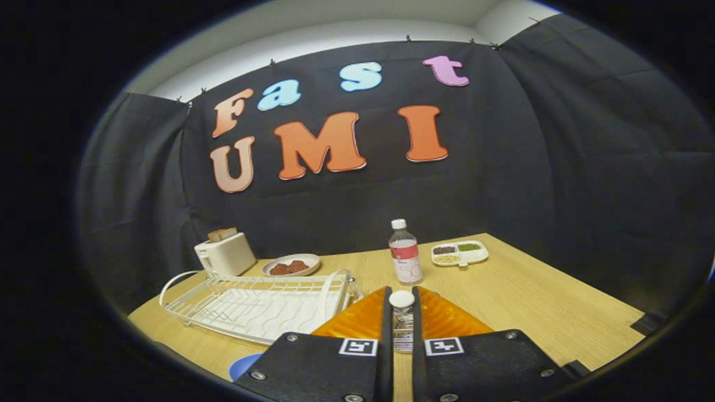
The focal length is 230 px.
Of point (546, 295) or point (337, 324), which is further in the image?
point (546, 295)

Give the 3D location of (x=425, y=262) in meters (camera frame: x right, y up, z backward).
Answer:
(0.186, -0.199, -0.586)

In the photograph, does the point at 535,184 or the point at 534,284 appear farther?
the point at 535,184

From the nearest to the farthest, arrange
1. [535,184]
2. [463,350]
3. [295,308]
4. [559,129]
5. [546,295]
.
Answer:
[463,350]
[546,295]
[295,308]
[559,129]
[535,184]

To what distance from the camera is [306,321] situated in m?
0.37

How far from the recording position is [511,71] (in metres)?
0.62

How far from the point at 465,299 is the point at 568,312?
216 mm

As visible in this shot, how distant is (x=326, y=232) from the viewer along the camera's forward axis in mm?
820

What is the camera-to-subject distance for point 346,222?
2.645 ft

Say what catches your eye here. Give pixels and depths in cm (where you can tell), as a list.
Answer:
- water bottle (405, 252)
- white cap (402, 299)
- white wire dish rack (258, 302)
- white toaster (225, 253): 61.4 cm

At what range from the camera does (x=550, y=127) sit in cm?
57.2

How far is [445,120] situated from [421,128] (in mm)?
105

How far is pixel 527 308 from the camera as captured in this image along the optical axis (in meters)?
0.27

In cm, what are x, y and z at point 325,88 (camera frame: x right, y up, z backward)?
(-14.5, 50.6, -78.6)

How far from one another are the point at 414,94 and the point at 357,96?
0.699 feet

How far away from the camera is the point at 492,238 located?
0.66 m

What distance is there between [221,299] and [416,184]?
75.2 cm

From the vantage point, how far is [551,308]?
0.24m
